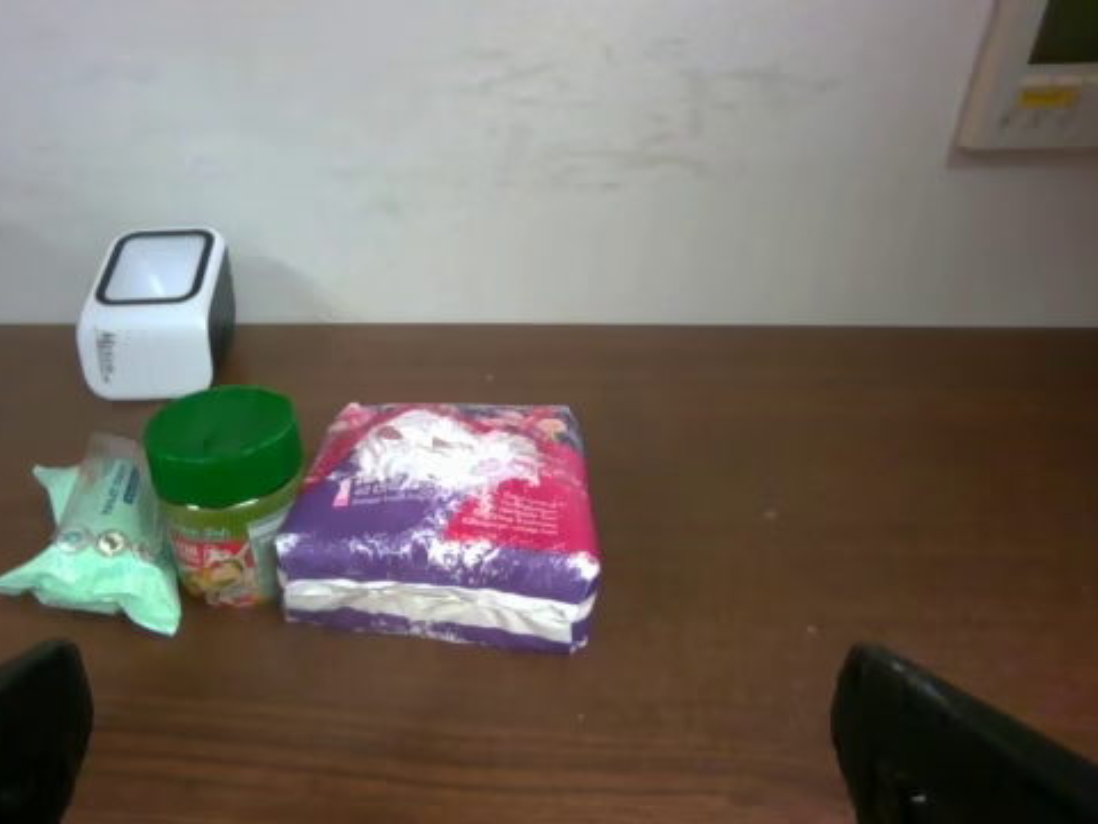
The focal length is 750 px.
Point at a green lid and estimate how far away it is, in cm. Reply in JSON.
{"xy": [223, 445], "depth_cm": 30.9}
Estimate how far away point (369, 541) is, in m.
0.30
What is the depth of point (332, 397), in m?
0.52
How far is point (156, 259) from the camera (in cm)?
54.5
